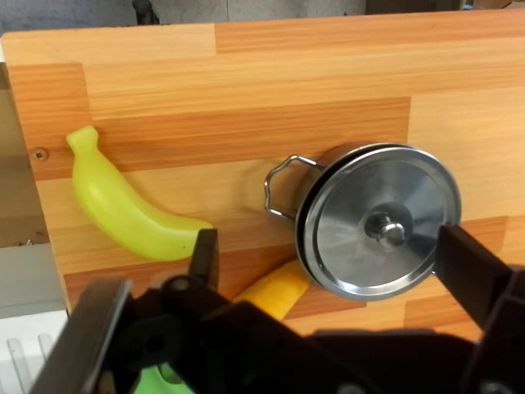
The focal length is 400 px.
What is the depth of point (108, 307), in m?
0.102
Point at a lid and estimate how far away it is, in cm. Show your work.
Location: (383, 203)
Endpoints: (336, 293), (416, 149)
Size in the image = √((416 - 336)² + (293 - 149)²) = 165 px
Physical size ≈ 9.6 cm
Depth = focal length × physical size / size in the image = 400 × 9.6 / 165 = 23.3 cm
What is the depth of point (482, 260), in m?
0.130
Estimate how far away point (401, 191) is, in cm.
22.9
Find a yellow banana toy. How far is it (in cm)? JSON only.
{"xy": [155, 233], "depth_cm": 21.9}
